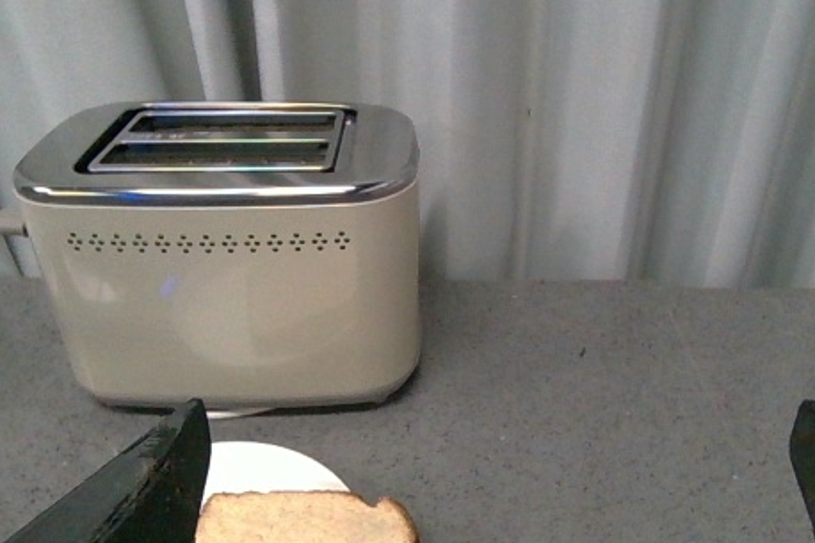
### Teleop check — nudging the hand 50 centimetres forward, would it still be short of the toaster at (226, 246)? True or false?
False.

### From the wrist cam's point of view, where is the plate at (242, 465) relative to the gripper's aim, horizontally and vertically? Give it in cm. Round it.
Left 13 centimetres, down 27 centimetres.

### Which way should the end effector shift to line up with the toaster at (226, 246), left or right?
Left.

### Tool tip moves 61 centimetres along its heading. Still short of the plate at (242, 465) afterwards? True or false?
False.

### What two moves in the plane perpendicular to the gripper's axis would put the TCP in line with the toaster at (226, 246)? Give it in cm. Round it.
Left 13 centimetres, down 14 centimetres.

